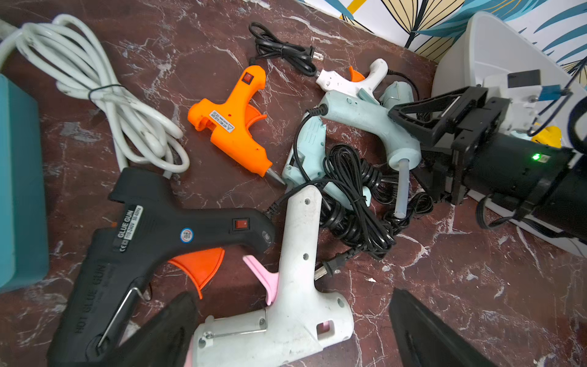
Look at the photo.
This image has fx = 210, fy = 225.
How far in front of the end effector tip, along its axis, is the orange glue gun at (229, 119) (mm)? 171 millimetres
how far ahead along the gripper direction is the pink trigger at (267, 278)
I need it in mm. 72 millimetres
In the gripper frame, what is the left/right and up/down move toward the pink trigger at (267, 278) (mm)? Left 24 millimetres / down 74 millimetres
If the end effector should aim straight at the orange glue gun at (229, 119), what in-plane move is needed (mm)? Left 71 millimetres / up 44 millimetres
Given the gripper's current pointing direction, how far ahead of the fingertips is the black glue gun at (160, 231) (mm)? 70 millimetres
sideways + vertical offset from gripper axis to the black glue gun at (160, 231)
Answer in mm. Left 108 millimetres / down 21 millimetres
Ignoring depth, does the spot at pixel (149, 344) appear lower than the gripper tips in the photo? Yes
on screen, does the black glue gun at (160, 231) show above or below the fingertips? Above
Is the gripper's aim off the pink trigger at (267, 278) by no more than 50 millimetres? No
